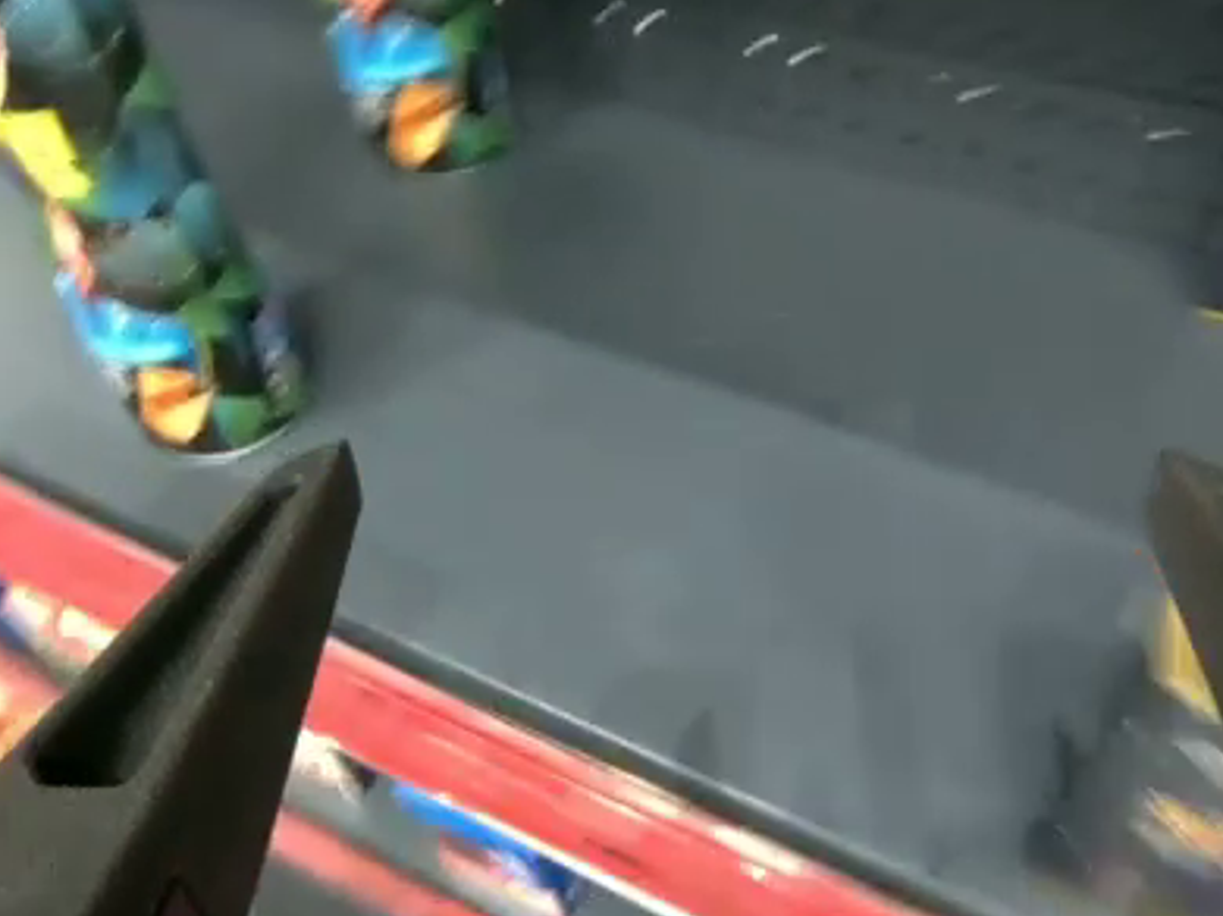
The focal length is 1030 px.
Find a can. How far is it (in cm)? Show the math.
Location: (415, 51)
Opposite edges: (338, 66), (492, 40)
Apparent span = √((492 - 338)² + (66 - 40)²) = 156 px
Real span ≈ 6.5 cm
Depth = focal length × real span / apparent span = 1030 × 6.5 / 156 = 42.9 cm
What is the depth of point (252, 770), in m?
0.091
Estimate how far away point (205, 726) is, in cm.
8.1
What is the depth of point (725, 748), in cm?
29.6
